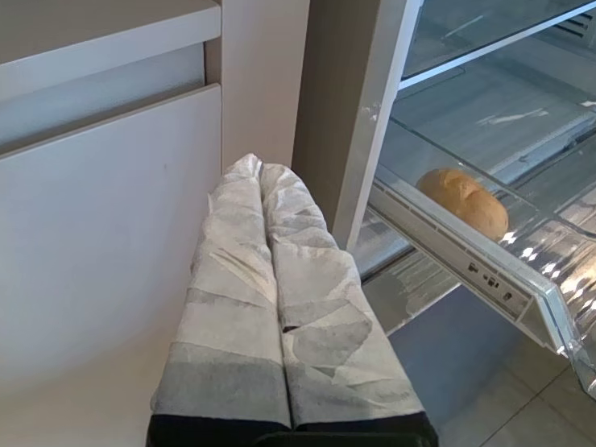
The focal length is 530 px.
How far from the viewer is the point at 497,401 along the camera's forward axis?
140.1cm

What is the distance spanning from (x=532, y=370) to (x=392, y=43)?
1300mm

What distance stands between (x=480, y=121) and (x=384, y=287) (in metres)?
0.30

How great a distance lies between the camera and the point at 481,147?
718 mm

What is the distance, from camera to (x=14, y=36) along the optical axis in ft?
0.81

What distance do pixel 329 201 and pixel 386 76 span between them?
126 millimetres

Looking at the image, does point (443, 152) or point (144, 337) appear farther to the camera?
point (443, 152)

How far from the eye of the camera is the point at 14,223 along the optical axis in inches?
11.08

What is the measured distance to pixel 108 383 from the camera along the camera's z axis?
1.450 ft

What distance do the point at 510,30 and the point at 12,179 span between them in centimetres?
49.4

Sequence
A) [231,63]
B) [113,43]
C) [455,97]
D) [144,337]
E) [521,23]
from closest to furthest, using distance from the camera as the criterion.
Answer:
1. [113,43]
2. [231,63]
3. [144,337]
4. [521,23]
5. [455,97]

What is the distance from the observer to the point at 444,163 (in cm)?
57.3

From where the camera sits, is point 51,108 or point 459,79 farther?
point 459,79

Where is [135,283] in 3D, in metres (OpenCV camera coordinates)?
(-0.122, 0.046, 0.385)

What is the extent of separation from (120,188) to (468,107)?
58.7cm

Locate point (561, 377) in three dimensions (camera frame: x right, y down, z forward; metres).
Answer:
(0.656, 0.389, 1.463)

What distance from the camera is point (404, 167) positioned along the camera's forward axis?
0.57m

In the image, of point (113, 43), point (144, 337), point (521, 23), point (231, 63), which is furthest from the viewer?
point (521, 23)

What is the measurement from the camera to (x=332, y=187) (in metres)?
0.47

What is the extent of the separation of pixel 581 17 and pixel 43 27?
759 mm

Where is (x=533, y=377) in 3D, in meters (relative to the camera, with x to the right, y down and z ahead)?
(0.586, 0.390, 1.455)

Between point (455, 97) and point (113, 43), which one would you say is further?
point (455, 97)

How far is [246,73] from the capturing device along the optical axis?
33.6 centimetres
